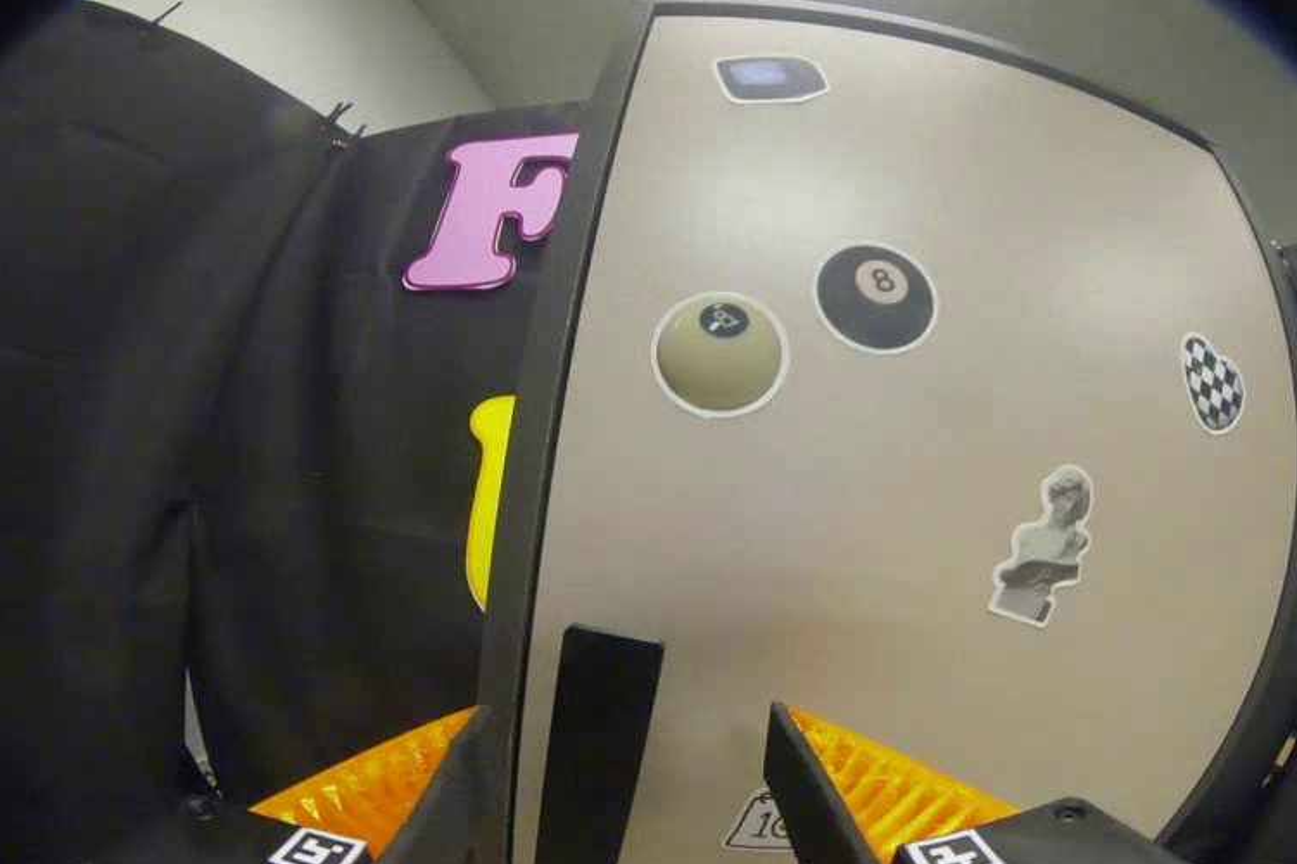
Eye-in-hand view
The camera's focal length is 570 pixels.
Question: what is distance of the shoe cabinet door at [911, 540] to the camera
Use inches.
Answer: 6.6 inches

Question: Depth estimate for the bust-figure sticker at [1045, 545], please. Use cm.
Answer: 15.8 centimetres

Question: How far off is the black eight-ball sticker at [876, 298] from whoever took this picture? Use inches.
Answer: 6.8 inches

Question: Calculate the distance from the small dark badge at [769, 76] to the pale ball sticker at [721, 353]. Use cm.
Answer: 16.5 centimetres

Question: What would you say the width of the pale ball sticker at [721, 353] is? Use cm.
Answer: 4.3 centimetres

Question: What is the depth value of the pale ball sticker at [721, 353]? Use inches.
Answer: 7.1 inches

